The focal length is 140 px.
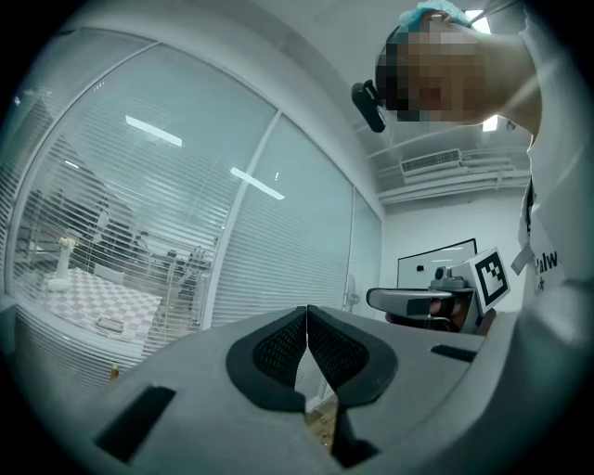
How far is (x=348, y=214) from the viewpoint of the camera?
139.5 cm

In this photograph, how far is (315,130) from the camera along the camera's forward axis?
1.100 m

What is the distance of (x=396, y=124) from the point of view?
1489mm

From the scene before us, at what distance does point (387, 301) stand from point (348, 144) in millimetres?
2018

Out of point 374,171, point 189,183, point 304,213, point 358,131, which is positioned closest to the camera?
point 189,183

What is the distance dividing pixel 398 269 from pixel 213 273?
2.306 meters

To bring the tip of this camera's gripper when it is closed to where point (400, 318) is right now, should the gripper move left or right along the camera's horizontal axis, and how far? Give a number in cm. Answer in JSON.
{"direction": "right", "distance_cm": 11.9}

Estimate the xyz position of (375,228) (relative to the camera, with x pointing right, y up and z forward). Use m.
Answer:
(1.197, 0.153, 2.006)

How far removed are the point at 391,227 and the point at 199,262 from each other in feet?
9.253

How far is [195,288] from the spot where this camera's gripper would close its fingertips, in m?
0.599

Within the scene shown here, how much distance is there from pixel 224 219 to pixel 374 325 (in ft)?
2.197

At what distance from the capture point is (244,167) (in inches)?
26.42

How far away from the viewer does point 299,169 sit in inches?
37.77

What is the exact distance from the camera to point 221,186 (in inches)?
23.29

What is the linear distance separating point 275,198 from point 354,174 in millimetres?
1240

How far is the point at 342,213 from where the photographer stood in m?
1.312

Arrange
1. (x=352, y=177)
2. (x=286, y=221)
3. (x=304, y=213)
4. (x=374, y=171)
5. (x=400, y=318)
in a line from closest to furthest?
(x=400, y=318) → (x=286, y=221) → (x=304, y=213) → (x=352, y=177) → (x=374, y=171)

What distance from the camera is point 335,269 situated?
1166 mm

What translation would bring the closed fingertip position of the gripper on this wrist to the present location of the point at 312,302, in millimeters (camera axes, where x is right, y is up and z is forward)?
(93, -410, 837)

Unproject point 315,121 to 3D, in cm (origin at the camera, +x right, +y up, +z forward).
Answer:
(16.3, 114.5, 111.8)

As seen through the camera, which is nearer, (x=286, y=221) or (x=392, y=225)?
(x=286, y=221)

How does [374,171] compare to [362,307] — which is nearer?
[362,307]

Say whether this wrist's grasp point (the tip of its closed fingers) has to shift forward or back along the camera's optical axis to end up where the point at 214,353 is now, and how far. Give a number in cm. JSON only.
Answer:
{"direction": "back", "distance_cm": 5.9}

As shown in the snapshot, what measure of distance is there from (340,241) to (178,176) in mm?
1226

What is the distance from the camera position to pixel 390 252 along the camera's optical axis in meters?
2.175

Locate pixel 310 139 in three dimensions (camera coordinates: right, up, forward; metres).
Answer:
(0.107, 0.869, 1.072)

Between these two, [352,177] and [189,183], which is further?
[352,177]
